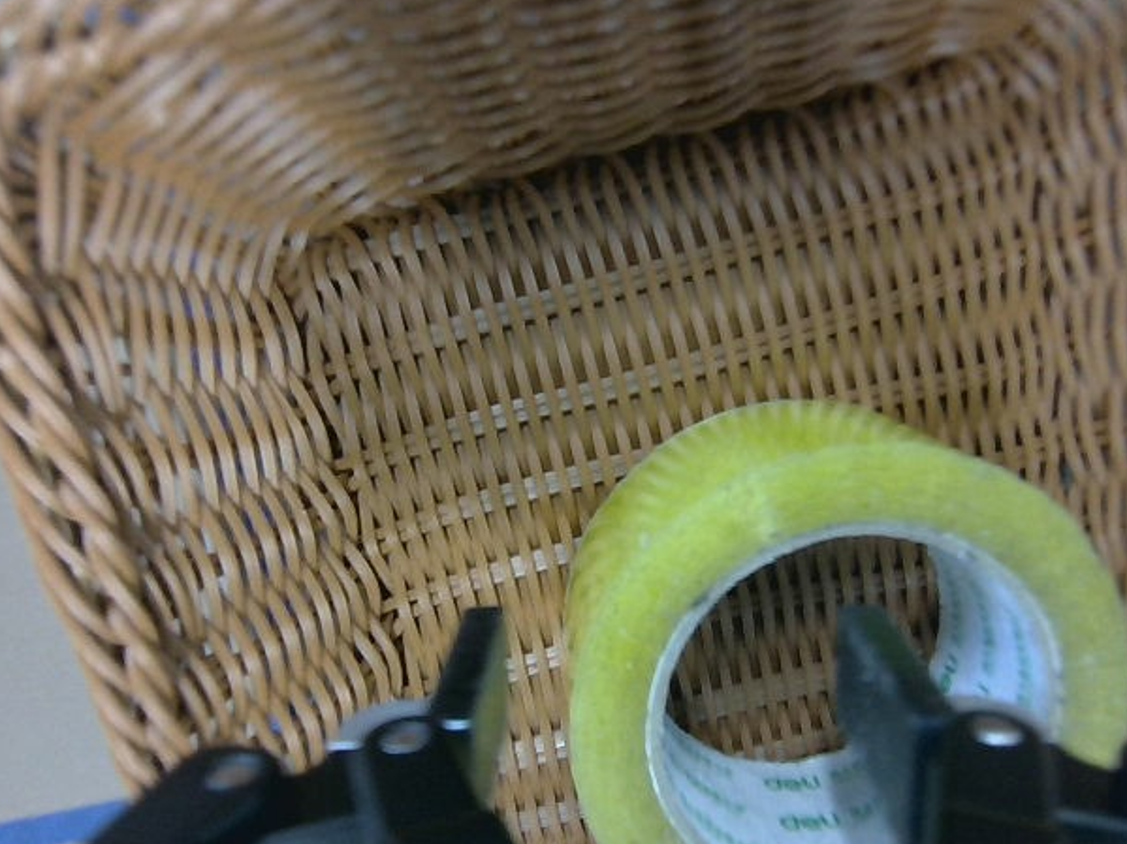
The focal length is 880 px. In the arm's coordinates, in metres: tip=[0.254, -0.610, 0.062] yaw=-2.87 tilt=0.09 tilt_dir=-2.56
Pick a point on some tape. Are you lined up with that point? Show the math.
Tape: pixel (770, 480)
Spot straight below the gripper: (672, 639)
Error right in the picture ≈ 0.018 m
Error up in the picture ≈ 0.029 m
Picture right, in the arm's axes = (cos(yaw), sin(yaw)) = (cos(-2.87), sin(-2.87)) = (-0.963, -0.268)
Picture up, in the arm's axes = (-sin(yaw), cos(yaw)) = (0.268, -0.963)
Move = error right × picture right + error up × picture up = 0.018 × (-0.963, -0.268) + 0.029 × (0.268, -0.963) = (-0.010, -0.033) m
Target = tip + move = (0.254, -0.610) + (-0.010, -0.033) = (0.244, -0.643) m
Length of the move = √((-0.010)² + (-0.033)²) = 0.034 m
Lined up (within 0.02 m)? 0.034 ≥ 0.02, so no
